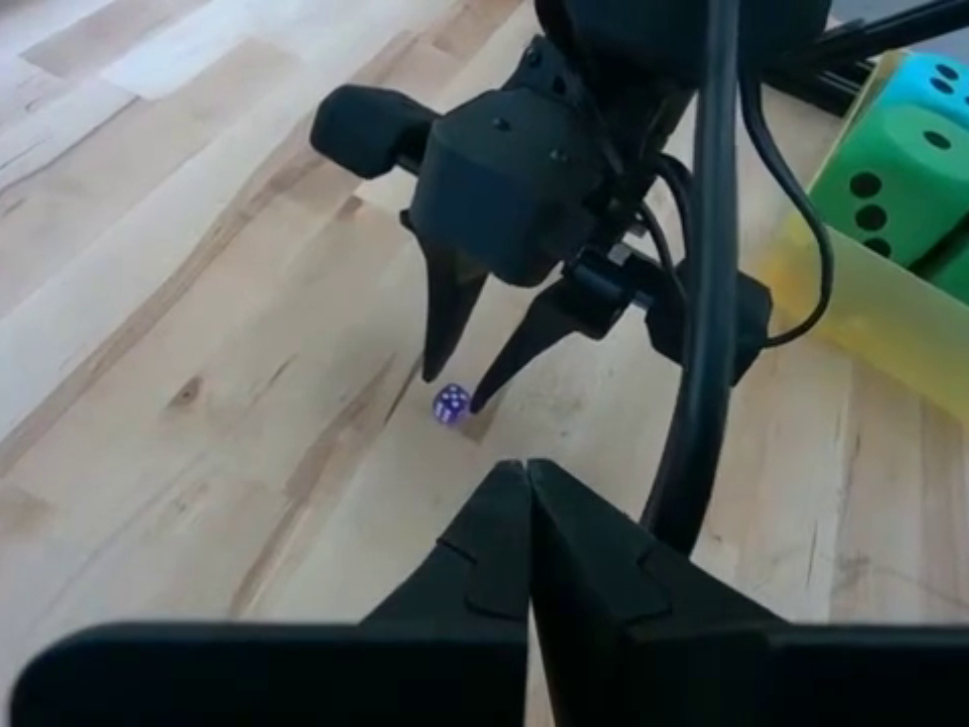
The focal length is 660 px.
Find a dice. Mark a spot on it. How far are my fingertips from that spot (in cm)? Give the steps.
Where the fingertips would meet: pixel (528, 484), depth ≈ 11.0 cm
Dice: pixel (909, 174), depth ≈ 37.9 cm
Forward = object depth - fingertip depth = 37.9 - 11.0 = 26.9 cm
Right of the fingertips ≈ 24.8 cm
Down from the fingertips ≈ -13.3 cm
Distance = sqrt(forward^2 + right^2 + down^2) = sqrt(26.9^2 + 24.8^2 + (-13.3)^2) = 38.9 cm
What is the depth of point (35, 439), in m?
0.268
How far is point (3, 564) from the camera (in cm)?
24.1
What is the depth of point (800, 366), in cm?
37.9
